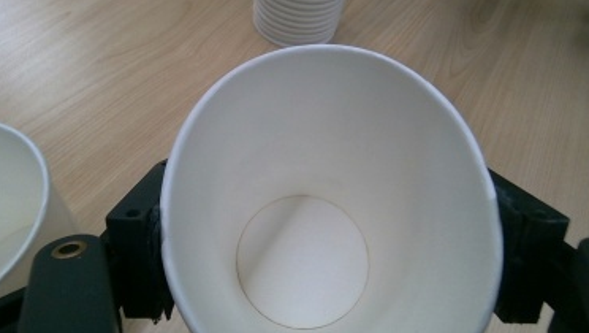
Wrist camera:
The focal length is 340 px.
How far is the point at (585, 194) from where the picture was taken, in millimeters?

252

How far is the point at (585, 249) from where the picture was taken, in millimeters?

62

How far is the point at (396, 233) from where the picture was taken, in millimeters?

104

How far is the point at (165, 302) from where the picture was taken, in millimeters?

72

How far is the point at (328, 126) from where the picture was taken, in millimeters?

102

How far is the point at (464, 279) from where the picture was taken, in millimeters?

75

